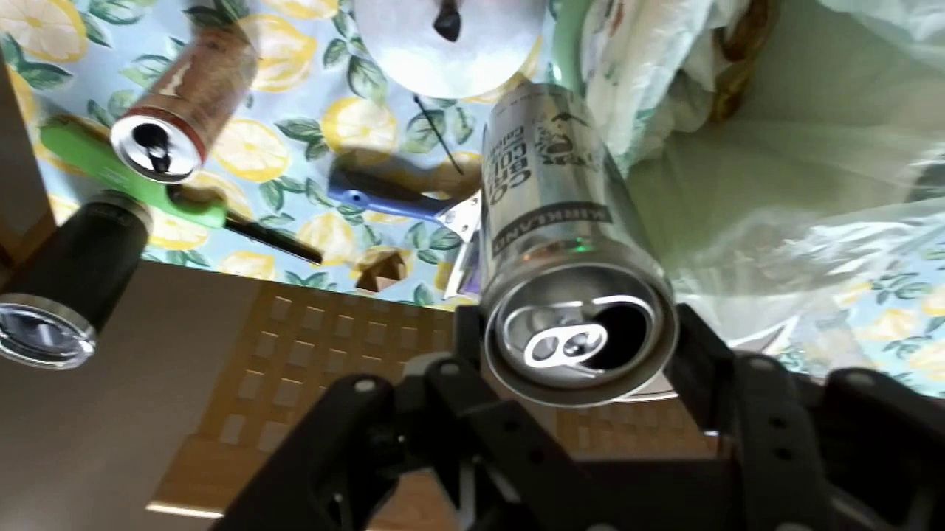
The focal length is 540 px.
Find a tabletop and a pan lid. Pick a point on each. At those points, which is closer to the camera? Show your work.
Tabletop: pixel (283, 165), depth ≈ 56.4 cm
Pan lid: pixel (450, 58), depth ≈ 46.5 cm
Comparison: 46.5 < 56.4
Closer: pan lid
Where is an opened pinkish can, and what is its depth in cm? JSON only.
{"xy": [196, 93], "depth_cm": 38.9}
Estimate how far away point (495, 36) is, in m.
0.453
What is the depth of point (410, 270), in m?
0.682
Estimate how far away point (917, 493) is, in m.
0.101
